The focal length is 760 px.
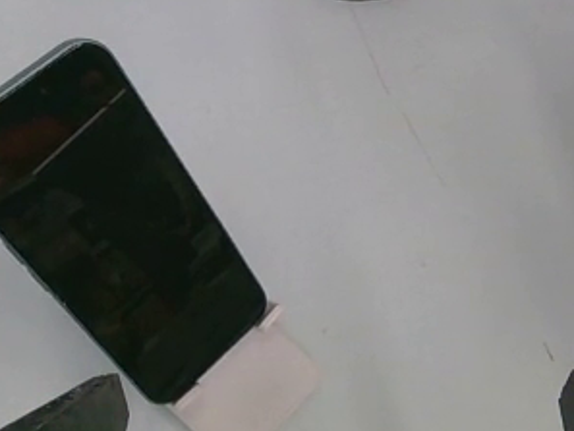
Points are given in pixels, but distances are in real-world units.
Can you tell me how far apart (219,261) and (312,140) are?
0.499 feet

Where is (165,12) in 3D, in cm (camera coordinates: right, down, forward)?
(-7.8, -13.1, 51.6)

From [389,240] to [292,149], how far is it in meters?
0.083

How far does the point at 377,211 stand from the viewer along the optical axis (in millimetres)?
430

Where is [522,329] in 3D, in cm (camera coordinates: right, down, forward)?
(12.5, 6.0, 38.8)

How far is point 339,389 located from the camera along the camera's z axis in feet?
1.245

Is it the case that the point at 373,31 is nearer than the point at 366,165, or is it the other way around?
the point at 366,165

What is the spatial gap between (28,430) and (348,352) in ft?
0.940

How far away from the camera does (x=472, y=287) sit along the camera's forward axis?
1.321 ft

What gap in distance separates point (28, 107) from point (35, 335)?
6.93 inches

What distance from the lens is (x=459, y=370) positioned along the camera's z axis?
38.0cm

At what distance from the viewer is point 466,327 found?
391 millimetres

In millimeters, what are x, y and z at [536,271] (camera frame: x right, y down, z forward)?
(137, 31, 405)

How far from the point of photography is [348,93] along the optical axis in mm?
474

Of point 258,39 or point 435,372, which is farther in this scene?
point 258,39

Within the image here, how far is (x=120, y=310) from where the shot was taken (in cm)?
30.5

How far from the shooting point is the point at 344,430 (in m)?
0.369

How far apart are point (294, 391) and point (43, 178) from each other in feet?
0.555

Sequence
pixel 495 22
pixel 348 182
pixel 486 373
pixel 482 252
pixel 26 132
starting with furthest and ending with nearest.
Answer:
pixel 495 22
pixel 348 182
pixel 482 252
pixel 486 373
pixel 26 132

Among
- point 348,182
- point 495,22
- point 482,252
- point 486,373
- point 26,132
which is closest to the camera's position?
point 26,132

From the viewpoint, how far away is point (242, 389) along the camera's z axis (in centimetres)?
38.0

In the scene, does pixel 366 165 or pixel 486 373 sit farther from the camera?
pixel 366 165

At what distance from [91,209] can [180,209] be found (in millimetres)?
37
